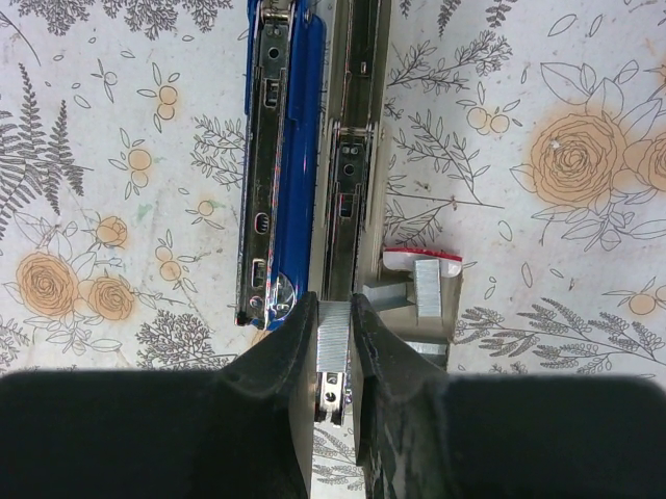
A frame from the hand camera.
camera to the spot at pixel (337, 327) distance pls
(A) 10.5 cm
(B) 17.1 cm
(B) 17.1 cm
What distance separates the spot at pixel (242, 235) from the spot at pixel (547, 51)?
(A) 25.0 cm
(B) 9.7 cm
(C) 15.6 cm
(C) 15.6 cm
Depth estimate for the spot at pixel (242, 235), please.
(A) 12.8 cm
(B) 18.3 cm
(B) 18.3 cm
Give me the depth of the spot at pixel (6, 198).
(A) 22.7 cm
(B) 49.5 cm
(A) 22.7 cm
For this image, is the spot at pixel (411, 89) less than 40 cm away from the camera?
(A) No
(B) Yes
(B) Yes
